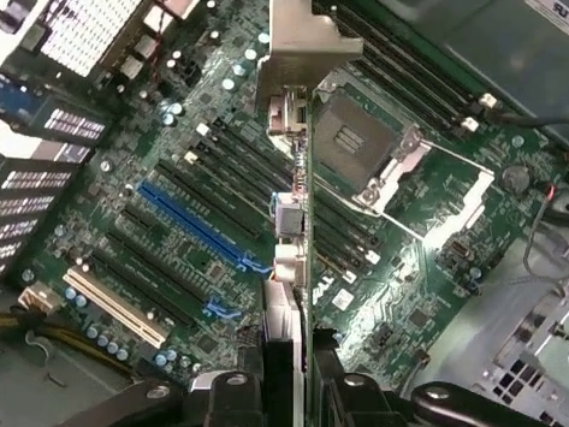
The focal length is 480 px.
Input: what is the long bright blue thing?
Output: an expansion slot
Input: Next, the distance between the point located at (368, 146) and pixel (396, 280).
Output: 10.1 centimetres
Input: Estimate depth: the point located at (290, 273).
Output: 15.3 centimetres
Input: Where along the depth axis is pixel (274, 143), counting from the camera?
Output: 34.2 centimetres
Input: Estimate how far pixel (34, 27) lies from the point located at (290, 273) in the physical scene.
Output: 15.0 centimetres
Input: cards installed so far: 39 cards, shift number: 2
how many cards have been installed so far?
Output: 39 cards have been installed so far.
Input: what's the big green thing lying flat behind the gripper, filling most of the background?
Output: a computer motherboard
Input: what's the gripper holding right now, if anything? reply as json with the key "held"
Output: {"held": "a circuit card seen edge-on"}
